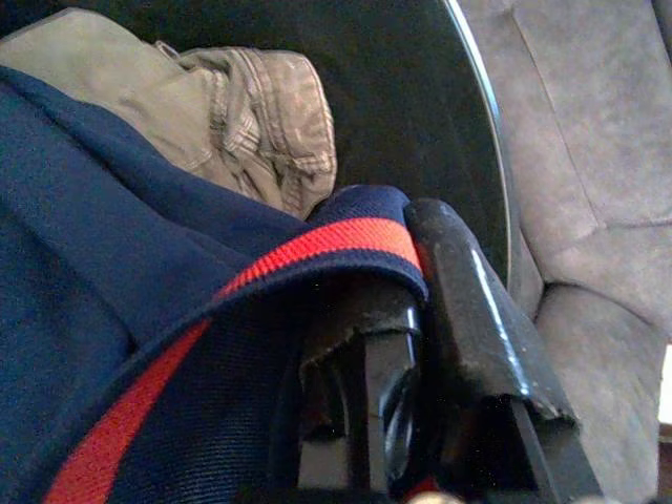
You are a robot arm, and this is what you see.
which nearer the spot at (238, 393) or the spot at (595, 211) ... The spot at (238, 393)
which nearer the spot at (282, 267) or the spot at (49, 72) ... The spot at (282, 267)
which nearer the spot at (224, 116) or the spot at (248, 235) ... The spot at (248, 235)
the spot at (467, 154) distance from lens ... 236 millimetres
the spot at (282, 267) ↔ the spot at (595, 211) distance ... 836 millimetres
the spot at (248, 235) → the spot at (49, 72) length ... 154 millimetres
